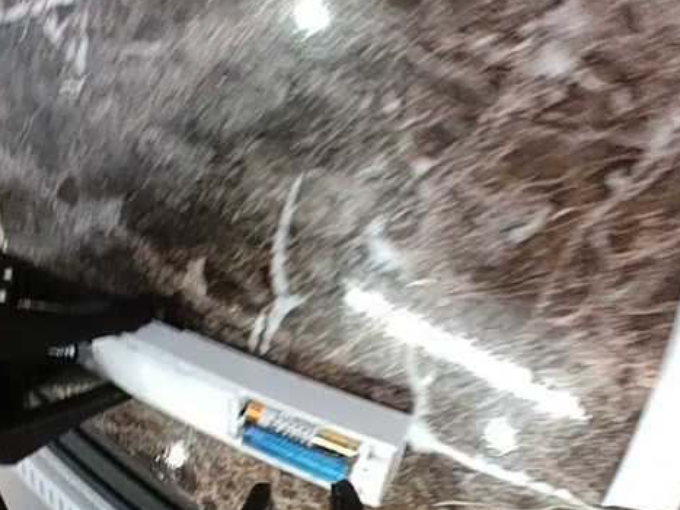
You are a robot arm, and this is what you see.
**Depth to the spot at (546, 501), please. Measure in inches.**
Approximately 6.3 inches

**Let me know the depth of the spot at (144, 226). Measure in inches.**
Approximately 7.9 inches

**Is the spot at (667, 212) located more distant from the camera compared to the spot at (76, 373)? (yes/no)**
No

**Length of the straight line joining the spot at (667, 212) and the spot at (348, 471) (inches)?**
Approximately 5.2 inches

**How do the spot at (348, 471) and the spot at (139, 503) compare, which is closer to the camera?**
The spot at (348, 471)

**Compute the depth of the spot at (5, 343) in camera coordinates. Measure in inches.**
Approximately 5.9 inches

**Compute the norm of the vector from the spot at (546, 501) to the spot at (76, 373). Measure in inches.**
Approximately 8.2 inches

